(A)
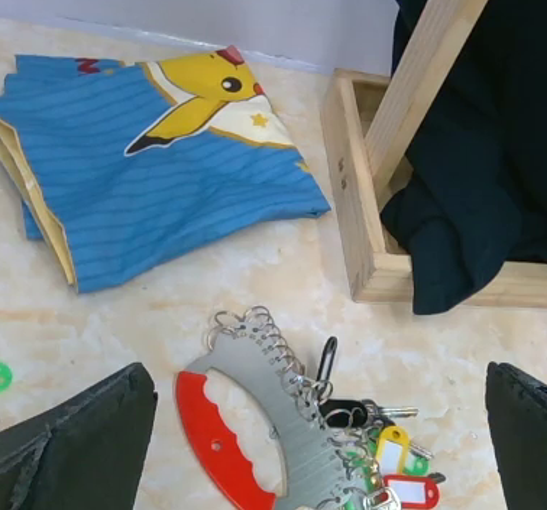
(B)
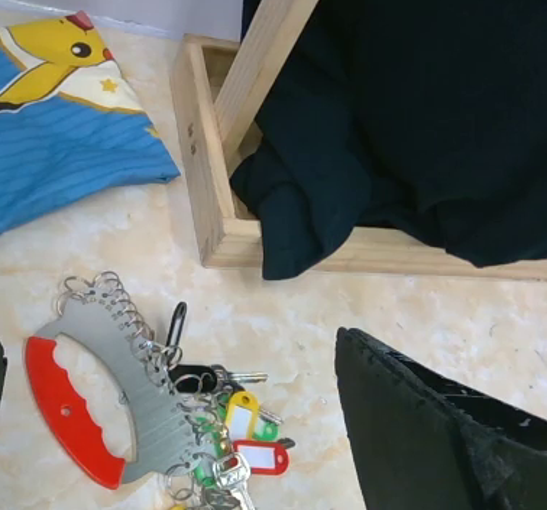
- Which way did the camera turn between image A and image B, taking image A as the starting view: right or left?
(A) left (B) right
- B
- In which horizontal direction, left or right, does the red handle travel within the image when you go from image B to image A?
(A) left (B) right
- B
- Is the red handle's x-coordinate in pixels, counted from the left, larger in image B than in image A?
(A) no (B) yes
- A
